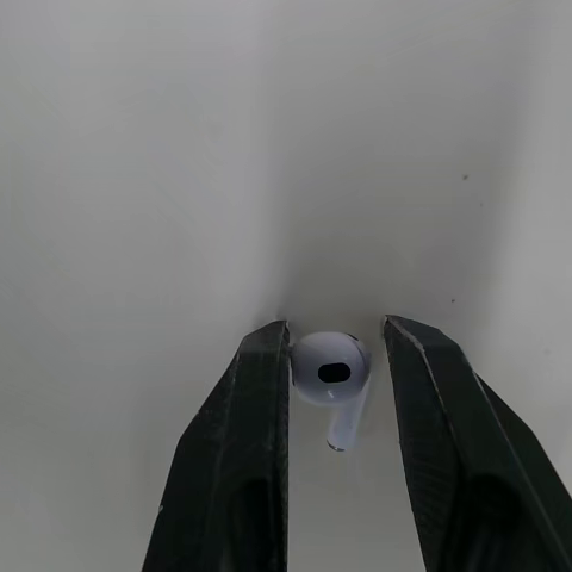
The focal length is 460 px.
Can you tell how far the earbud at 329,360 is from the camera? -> 95 millimeters
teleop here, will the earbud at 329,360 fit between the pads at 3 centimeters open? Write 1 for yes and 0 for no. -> 1
